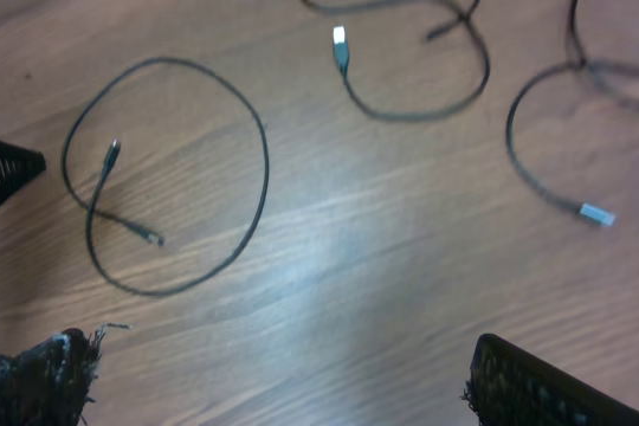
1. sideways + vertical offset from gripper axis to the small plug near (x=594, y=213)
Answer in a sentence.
It's 11.7 inches right and 3.4 inches down.
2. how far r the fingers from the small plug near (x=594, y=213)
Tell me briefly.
About 16.1 inches straight-line.
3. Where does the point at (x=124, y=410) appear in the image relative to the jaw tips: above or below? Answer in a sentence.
In the image, the point at (x=124, y=410) is below the jaw tips.
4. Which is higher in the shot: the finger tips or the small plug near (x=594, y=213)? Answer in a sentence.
In the shot, the small plug near (x=594, y=213) appears higher than the finger tips.
